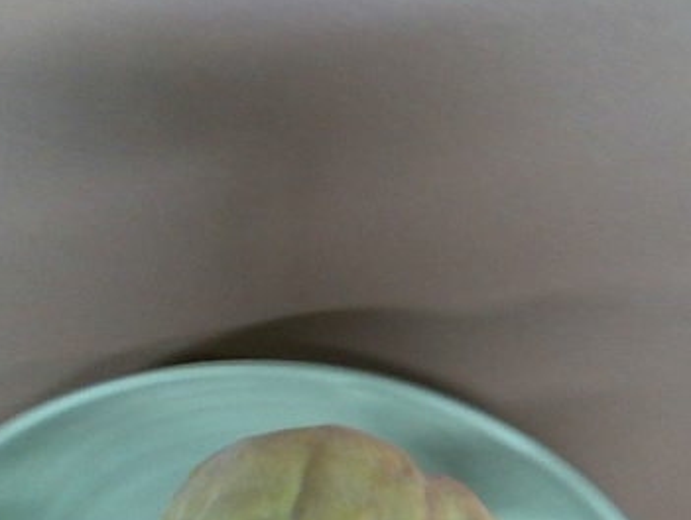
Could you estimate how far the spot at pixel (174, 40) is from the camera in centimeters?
18.2
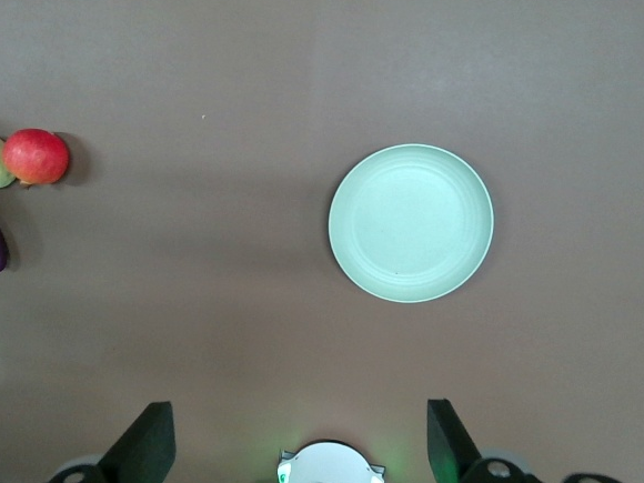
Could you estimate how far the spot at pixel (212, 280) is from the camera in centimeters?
68.2
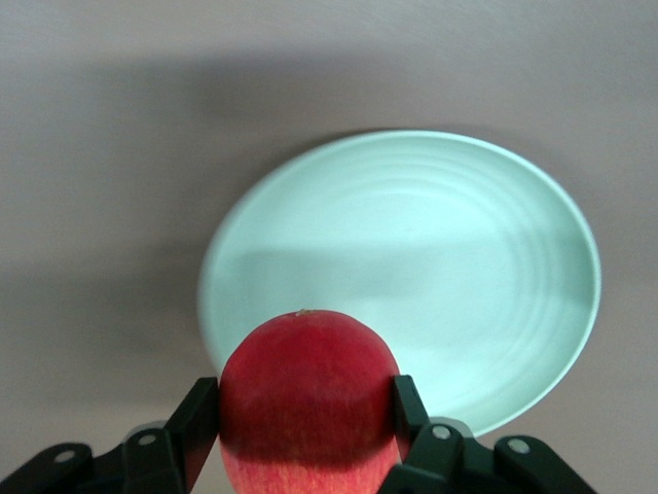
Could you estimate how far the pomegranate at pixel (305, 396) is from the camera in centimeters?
13.1
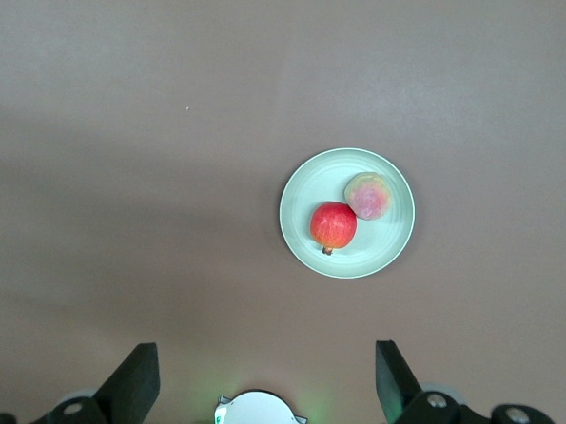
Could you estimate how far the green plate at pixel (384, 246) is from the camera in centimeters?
63.6
